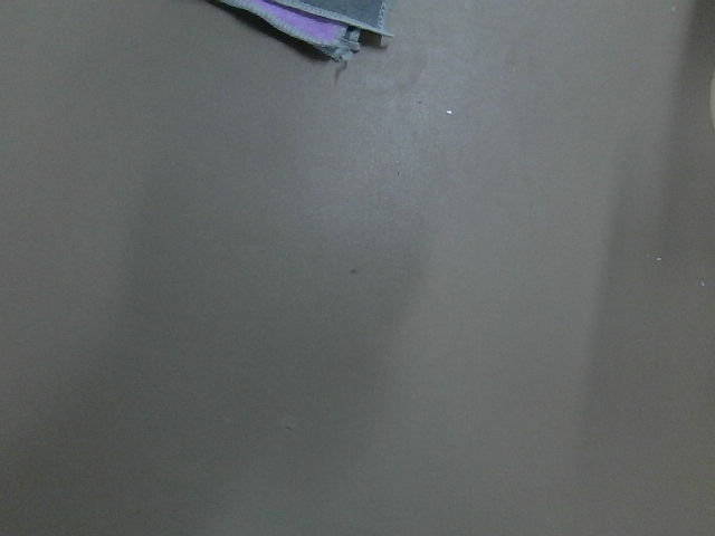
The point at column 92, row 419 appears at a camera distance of 27 cm.
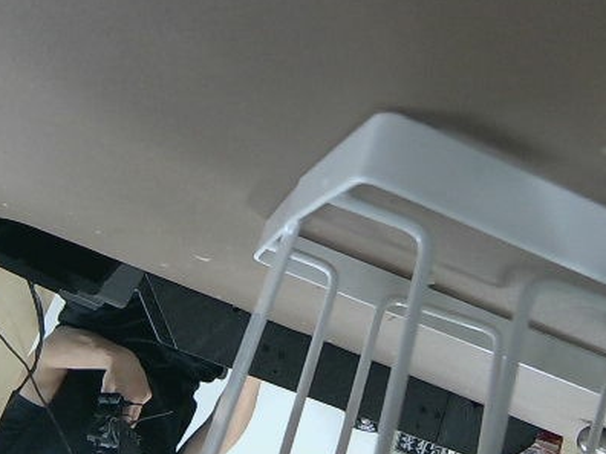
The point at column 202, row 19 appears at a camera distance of 12 cm.
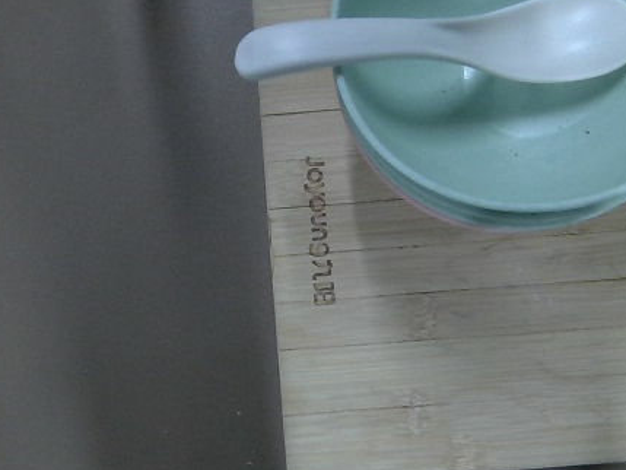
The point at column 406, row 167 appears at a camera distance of 22 cm.
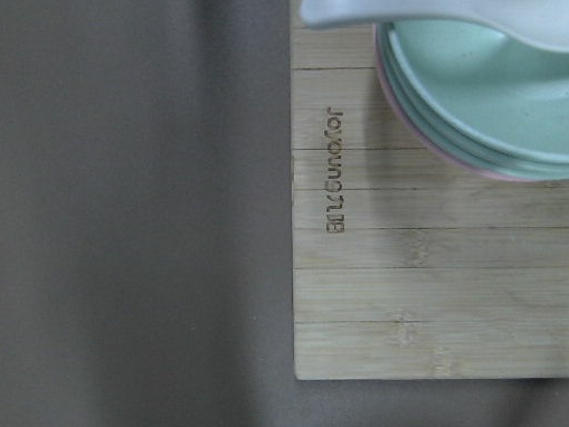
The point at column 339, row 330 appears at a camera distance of 29 cm.
